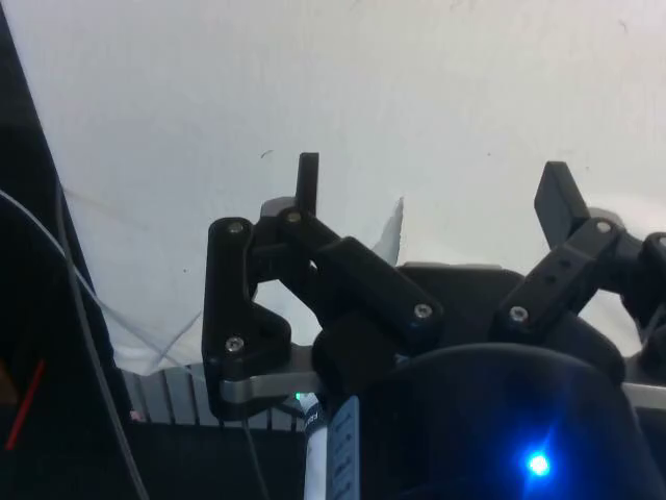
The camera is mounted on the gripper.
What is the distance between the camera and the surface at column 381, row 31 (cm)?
55.1 cm

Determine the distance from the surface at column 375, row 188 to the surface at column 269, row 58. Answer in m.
0.178 m

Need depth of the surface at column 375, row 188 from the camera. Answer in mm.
675 mm

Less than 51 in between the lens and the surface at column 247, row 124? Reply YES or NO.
YES

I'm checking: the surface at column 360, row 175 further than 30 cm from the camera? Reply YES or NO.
YES

